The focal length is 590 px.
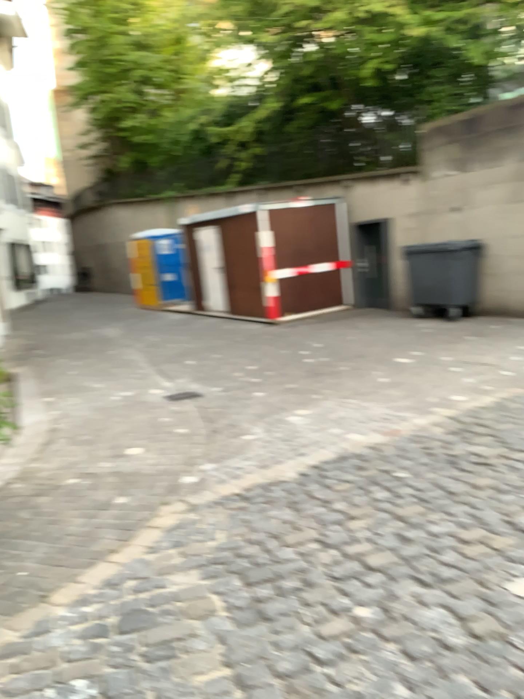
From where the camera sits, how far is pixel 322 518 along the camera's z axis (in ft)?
11.2

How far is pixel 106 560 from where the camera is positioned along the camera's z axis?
10.2 ft

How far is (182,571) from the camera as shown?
2.95 metres

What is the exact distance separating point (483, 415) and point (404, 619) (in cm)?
293

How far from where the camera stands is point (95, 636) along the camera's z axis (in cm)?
246

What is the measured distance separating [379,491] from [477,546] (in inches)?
33.9

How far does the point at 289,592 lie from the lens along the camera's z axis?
2.68m

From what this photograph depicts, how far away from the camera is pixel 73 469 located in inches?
177

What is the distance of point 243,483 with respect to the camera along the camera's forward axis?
160 inches

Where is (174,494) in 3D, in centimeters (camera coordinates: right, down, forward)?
(-59, 98, 394)

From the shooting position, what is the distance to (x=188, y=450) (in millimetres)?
4789

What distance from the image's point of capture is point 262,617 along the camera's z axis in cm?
252

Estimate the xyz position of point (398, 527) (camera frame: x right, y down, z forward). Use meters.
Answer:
(0.73, 0.97, 3.19)

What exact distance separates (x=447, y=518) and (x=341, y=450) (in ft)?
4.56

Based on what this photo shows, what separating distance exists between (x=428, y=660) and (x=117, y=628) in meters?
1.28

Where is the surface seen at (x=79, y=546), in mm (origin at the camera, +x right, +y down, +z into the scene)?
(-1025, 1107, 3287)
